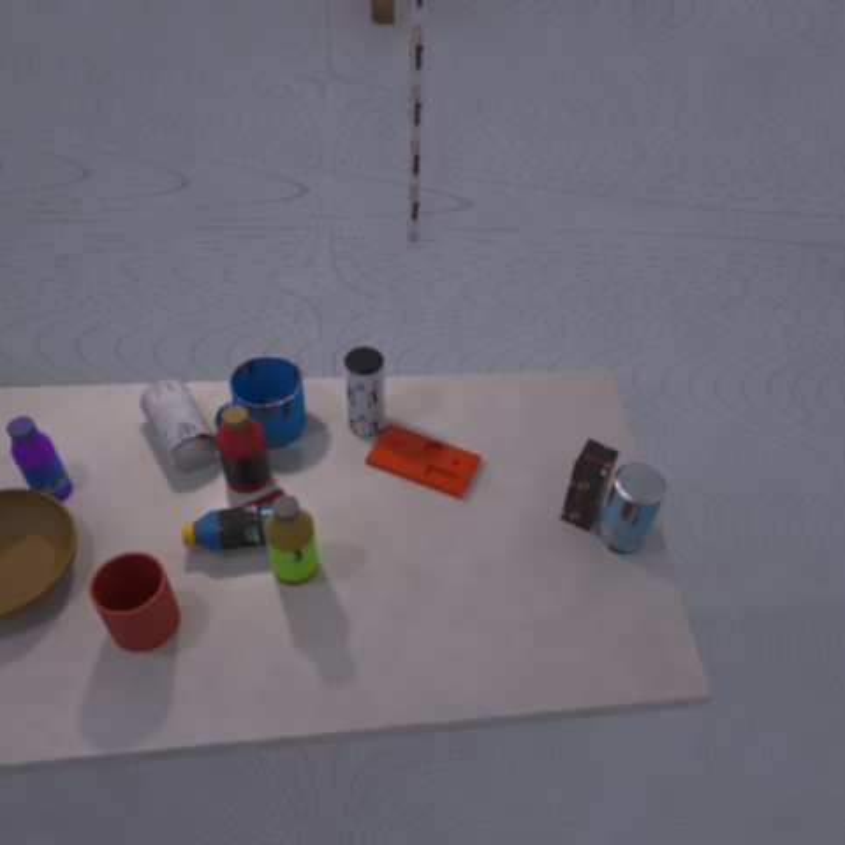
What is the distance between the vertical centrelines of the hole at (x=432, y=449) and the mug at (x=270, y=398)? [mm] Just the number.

233

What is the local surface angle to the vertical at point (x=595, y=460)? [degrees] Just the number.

89

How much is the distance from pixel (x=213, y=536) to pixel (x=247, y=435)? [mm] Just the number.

129

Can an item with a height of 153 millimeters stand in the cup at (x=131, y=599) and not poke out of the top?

No

